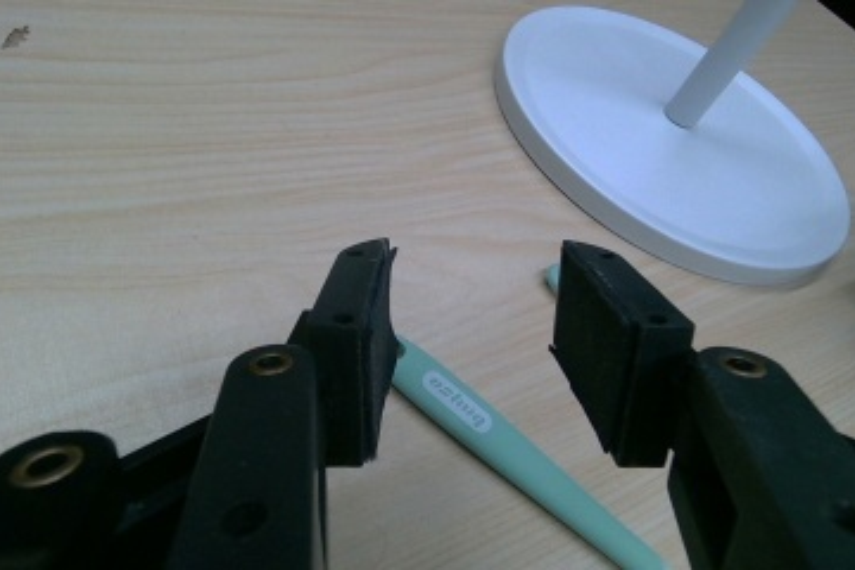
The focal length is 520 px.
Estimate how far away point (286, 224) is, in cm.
18.1
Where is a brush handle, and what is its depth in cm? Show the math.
Position in the image: (428, 385)
Opposite edges: (510, 481), (536, 450)
Size in pixels = √((536 - 510)² + (481 - 450)²) = 40 px
Real size ≈ 1.2 cm
Depth = focal length · real size / size in pixels = 520 · 1.2 / 40 = 15.6 cm
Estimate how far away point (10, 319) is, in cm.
13.8
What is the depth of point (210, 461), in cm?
5.7
